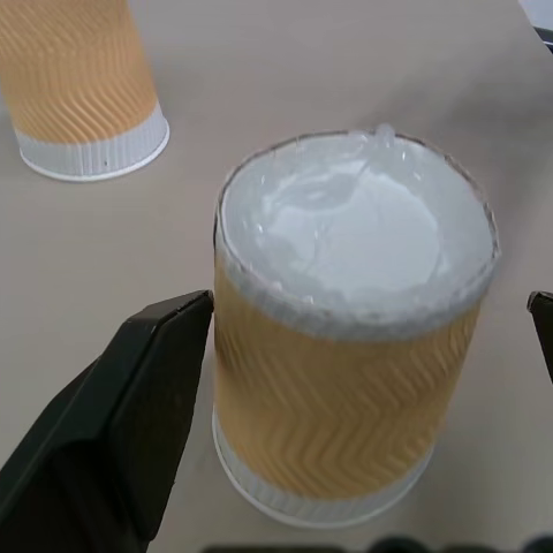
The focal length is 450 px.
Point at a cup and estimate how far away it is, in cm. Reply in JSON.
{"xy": [357, 248], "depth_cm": 8.4}
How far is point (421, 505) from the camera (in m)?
0.13
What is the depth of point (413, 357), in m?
0.08
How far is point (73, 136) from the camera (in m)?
0.20
